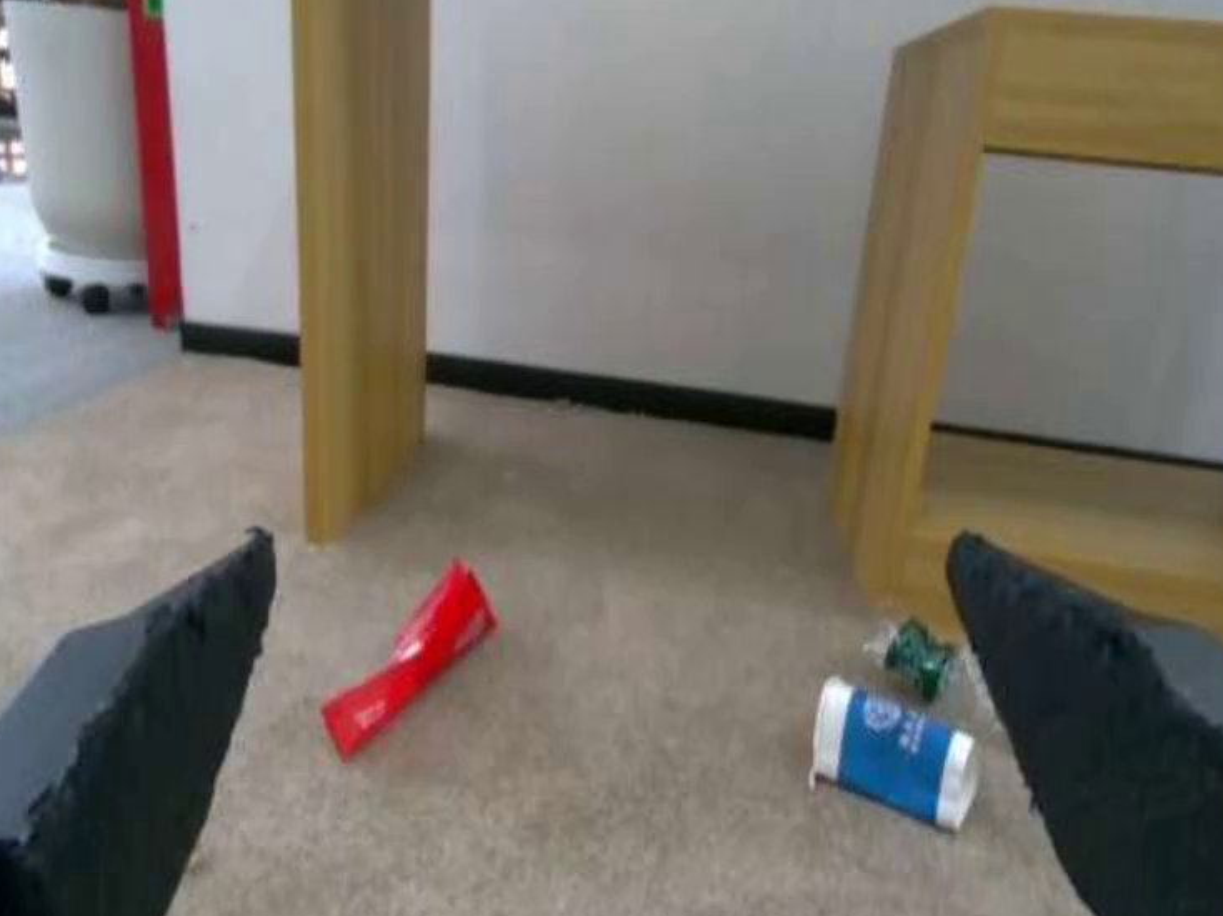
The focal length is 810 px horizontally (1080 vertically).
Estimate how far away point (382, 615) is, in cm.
84.7
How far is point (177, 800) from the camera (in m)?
0.091
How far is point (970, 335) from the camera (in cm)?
138.3
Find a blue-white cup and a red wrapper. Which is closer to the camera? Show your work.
Blue-white cup: pixel (897, 755), depth ≈ 63.7 cm
Red wrapper: pixel (409, 660), depth ≈ 70.6 cm
Comparison: 63.7 < 70.6
Answer: blue-white cup
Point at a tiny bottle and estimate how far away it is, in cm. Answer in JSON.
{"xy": [917, 655], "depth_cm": 75.3}
